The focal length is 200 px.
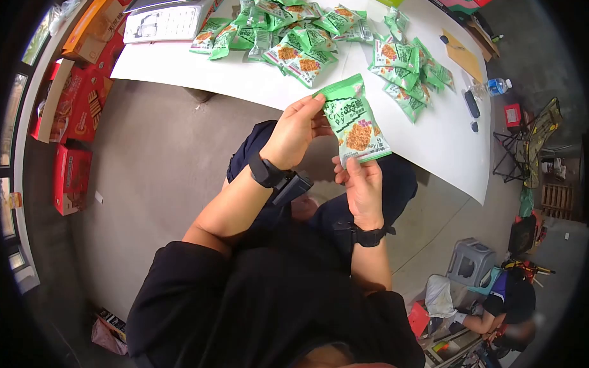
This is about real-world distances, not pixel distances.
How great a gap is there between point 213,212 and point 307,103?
0.223 meters

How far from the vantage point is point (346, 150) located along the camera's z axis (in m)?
0.288

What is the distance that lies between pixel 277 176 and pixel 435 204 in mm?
1148

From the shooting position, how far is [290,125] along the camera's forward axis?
10.26 inches

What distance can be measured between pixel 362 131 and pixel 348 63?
303mm

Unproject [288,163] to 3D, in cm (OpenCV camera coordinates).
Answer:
(-1.0, -3.0, 29.1)

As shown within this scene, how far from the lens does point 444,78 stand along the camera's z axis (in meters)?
0.441

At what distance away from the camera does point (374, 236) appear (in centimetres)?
31.8

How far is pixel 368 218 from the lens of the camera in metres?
0.316

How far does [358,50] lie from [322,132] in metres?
0.333

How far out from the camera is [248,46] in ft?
1.369

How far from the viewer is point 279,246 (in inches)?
14.72

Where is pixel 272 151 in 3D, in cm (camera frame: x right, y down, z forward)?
(-3.1, -4.6, 27.4)

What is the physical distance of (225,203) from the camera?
292 mm

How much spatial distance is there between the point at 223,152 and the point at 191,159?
6.62 inches

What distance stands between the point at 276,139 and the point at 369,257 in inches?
10.44

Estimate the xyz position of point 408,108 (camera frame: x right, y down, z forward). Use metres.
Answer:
(0.308, -0.203, 0.438)

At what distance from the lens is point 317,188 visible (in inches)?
34.25
